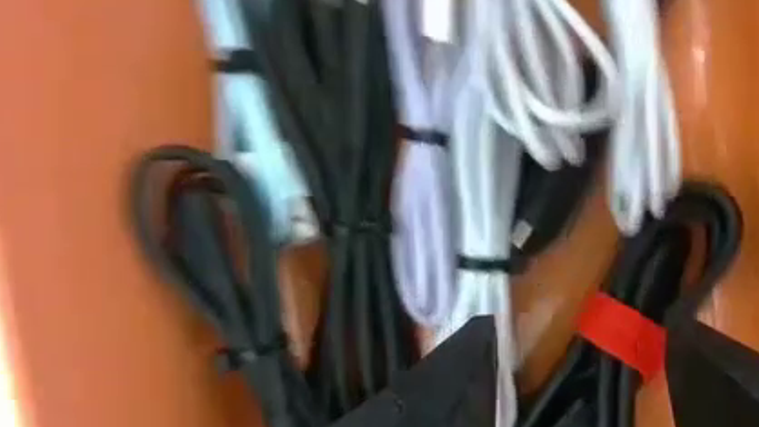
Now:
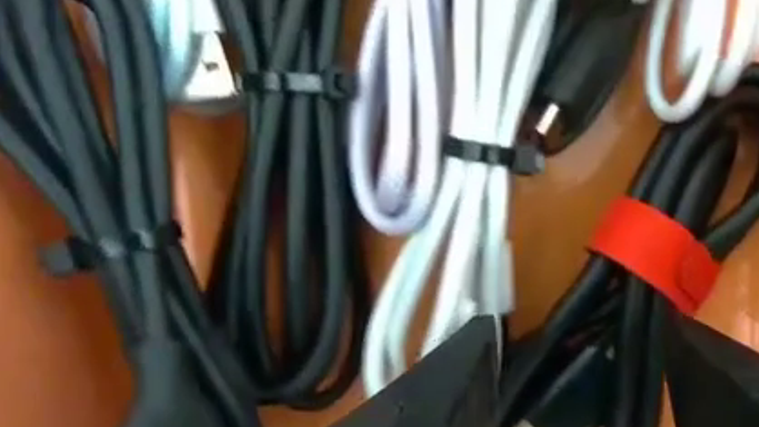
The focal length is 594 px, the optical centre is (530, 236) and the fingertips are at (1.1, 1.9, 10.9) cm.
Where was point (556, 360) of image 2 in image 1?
[554, 410]
